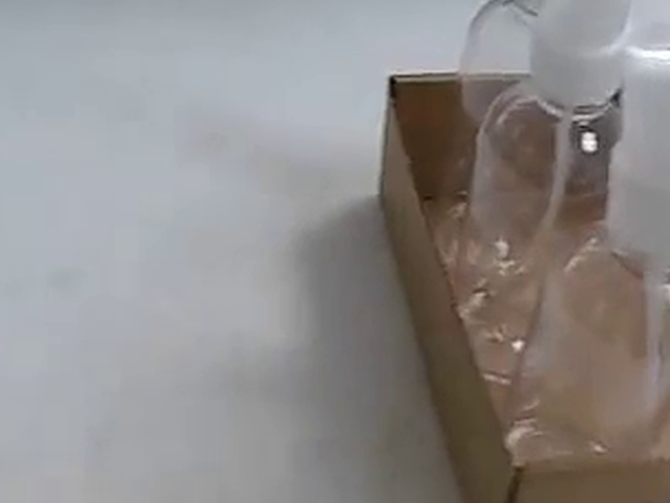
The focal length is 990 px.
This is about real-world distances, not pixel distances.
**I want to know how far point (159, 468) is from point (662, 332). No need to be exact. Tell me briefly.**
0.14 meters or so.

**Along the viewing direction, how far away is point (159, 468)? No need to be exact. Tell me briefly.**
Looks like 0.28 meters.

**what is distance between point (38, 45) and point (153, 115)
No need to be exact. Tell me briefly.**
Looks like 0.06 meters.

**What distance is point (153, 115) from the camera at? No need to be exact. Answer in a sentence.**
Its depth is about 0.38 meters.

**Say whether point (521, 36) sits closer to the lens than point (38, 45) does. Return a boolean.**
True

